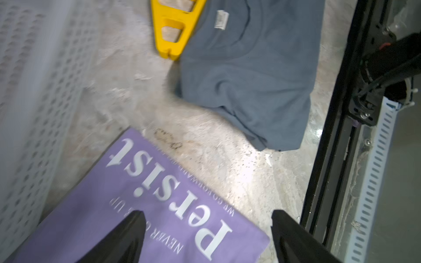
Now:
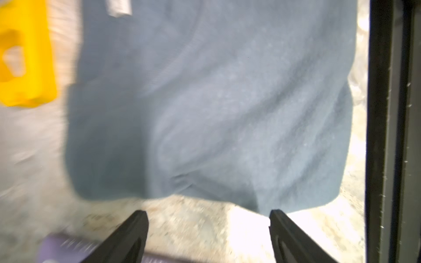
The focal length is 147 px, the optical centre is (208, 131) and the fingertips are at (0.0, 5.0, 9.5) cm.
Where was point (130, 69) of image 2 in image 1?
[218, 53]
